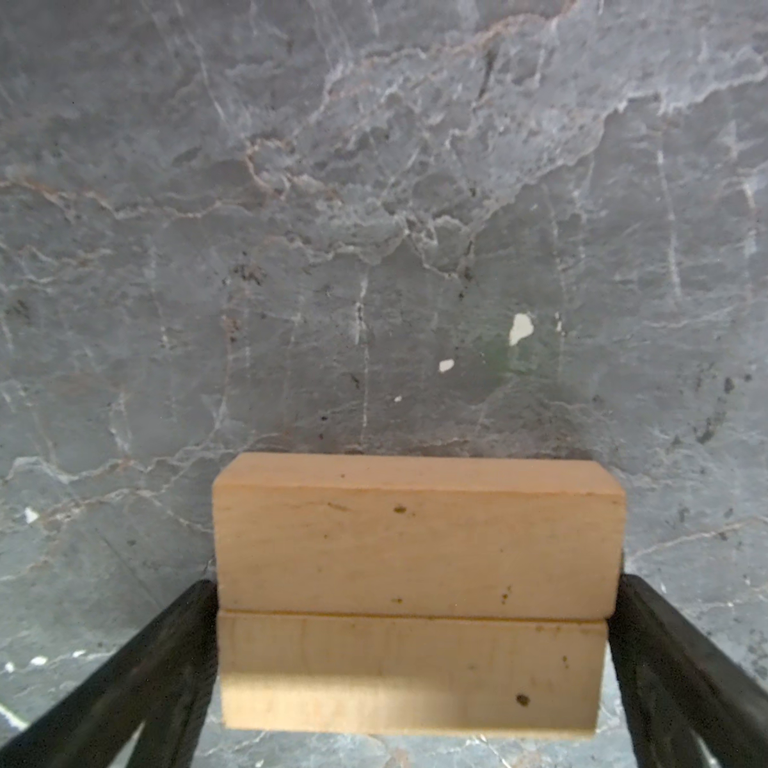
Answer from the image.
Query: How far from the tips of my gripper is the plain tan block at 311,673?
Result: 2.3 cm
